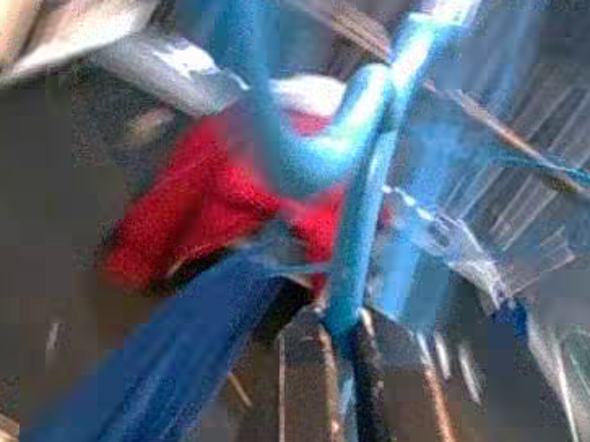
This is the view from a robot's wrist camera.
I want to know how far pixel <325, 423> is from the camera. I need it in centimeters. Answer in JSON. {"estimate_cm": 7.7}
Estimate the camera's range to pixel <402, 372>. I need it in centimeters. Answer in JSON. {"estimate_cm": 8.4}
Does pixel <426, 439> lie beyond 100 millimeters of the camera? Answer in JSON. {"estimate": false}
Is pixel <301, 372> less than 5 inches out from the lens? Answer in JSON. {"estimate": true}
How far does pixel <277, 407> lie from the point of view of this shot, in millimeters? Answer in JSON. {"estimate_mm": 80}
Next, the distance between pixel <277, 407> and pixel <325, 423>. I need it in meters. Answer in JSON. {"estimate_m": 0.007}
